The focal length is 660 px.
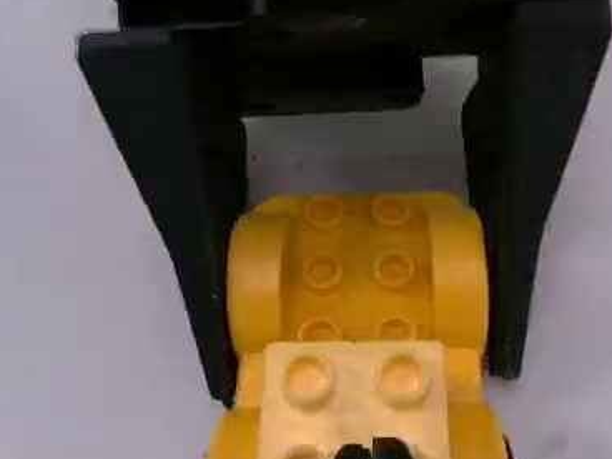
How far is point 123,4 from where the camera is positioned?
0.441 ft

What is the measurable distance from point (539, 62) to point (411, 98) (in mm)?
47

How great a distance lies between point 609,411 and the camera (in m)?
0.145

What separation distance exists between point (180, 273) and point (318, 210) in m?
0.035

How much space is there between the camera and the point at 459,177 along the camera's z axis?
185 millimetres

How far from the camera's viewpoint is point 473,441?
112 millimetres

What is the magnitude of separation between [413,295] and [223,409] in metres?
0.054

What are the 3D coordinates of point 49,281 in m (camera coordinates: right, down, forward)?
(-0.068, 0.014, 0.181)

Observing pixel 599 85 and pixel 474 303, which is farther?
pixel 599 85

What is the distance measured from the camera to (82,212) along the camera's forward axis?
0.632 ft

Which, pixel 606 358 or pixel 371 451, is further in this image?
pixel 606 358

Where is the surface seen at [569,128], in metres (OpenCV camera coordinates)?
(0.051, -0.020, 0.123)

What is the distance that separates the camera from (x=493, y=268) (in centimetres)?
13.7

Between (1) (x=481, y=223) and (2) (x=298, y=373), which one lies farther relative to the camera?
(1) (x=481, y=223)

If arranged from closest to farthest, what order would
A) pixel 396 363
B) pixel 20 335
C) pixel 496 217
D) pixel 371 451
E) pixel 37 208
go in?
pixel 371 451 < pixel 396 363 < pixel 496 217 < pixel 20 335 < pixel 37 208

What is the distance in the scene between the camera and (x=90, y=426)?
15.9cm

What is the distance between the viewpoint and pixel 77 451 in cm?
15.6

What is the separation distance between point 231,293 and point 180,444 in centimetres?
4.2

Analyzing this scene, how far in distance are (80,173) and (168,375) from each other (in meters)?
0.072

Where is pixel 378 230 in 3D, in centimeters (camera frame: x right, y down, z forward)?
(1.7, 0.0, 14.8)

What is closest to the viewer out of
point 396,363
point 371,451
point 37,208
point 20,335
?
point 371,451

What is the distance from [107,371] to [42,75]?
0.111m

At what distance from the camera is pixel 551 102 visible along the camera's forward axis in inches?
4.76
